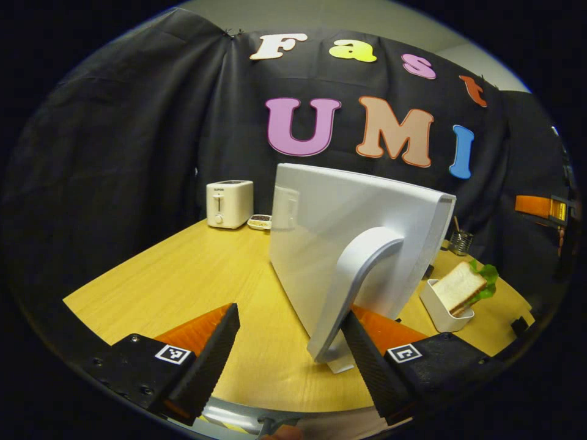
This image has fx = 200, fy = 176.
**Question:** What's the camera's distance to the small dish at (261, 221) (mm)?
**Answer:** 719 mm

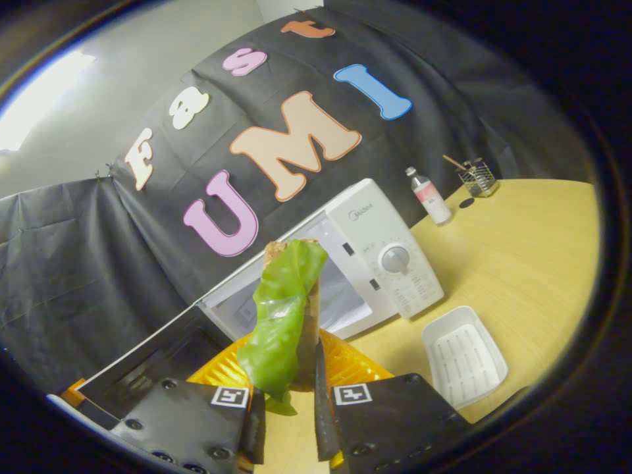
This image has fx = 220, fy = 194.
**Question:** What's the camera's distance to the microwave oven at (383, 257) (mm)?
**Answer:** 278 mm

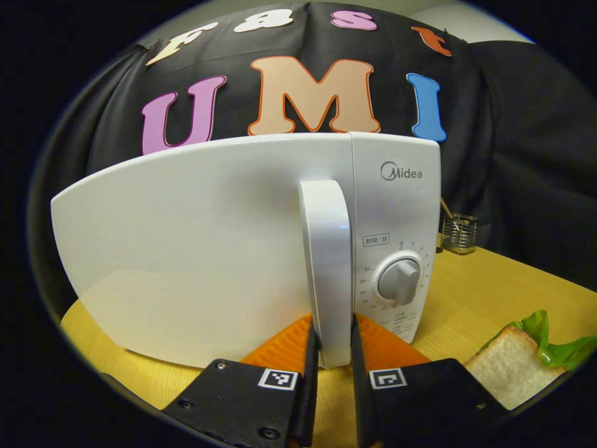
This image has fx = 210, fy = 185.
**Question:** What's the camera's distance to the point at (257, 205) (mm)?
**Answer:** 120 mm

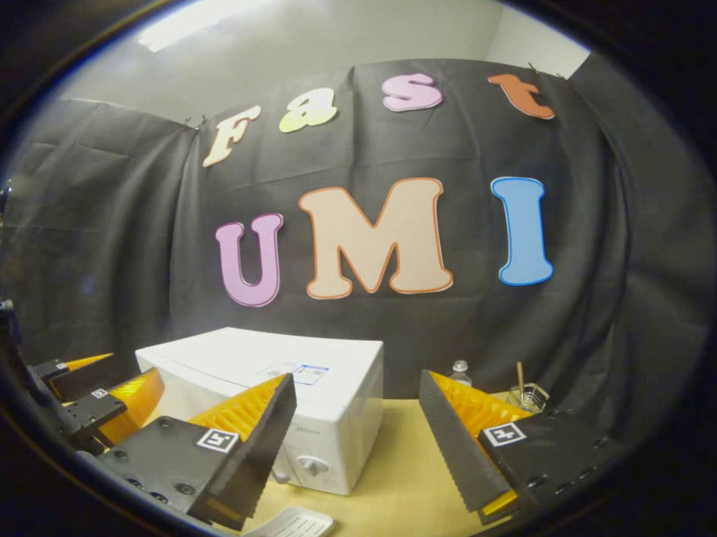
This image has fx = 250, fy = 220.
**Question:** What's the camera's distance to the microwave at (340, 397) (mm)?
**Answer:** 248 mm

